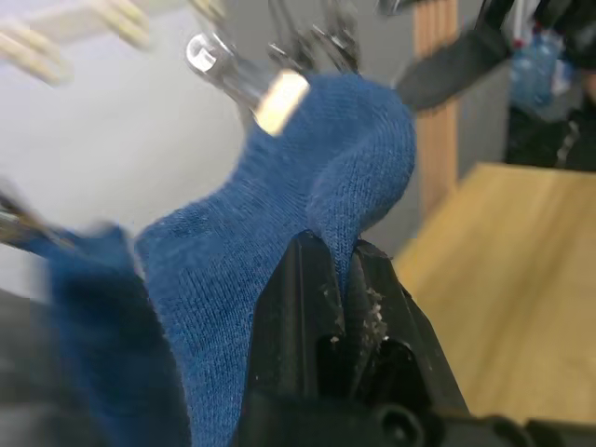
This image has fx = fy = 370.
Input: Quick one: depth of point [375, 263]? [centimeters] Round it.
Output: 8 centimeters.
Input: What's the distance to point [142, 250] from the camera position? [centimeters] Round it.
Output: 12 centimeters.
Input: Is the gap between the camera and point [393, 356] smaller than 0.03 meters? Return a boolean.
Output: False
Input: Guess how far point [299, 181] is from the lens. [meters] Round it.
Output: 0.12 meters.
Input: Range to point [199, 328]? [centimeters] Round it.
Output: 10 centimeters.
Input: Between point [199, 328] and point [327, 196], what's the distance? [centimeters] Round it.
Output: 5 centimeters.
